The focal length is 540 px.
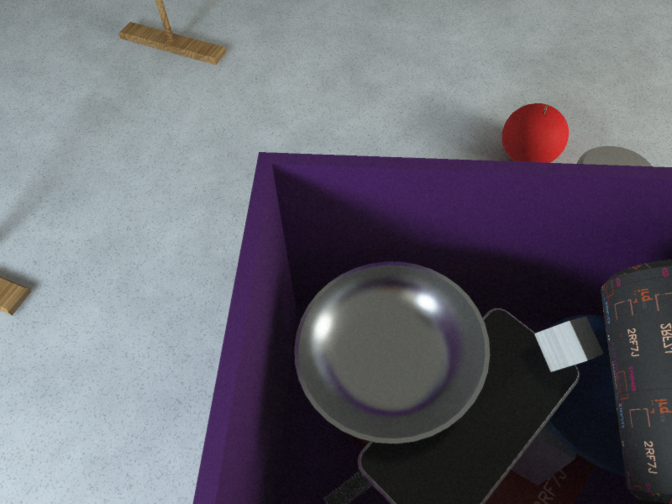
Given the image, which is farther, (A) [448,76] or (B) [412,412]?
(A) [448,76]

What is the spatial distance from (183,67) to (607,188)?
1.957 feet

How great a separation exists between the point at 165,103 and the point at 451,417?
1.865ft

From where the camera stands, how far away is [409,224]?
413mm

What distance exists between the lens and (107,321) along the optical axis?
0.55 meters

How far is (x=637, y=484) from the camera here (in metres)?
0.31

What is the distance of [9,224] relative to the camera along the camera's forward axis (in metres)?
0.61

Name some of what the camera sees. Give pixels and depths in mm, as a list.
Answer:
- bowl [391, 352]: 393 mm
- cube [569, 343]: 359 mm
- phone [481, 432]: 365 mm

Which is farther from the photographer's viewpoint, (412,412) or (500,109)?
(500,109)

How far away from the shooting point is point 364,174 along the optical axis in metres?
0.37

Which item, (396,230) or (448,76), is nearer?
(396,230)

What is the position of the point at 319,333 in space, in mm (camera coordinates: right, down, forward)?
(-12, 60, 393)

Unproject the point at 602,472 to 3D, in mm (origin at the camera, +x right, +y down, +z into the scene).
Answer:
(226, 187, 459)

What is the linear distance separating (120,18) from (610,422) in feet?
2.72

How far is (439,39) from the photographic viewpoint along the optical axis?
30.77 inches

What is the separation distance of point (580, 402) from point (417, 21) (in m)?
0.61

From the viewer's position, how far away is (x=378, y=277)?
405mm

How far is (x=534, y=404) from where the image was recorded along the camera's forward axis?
374 millimetres
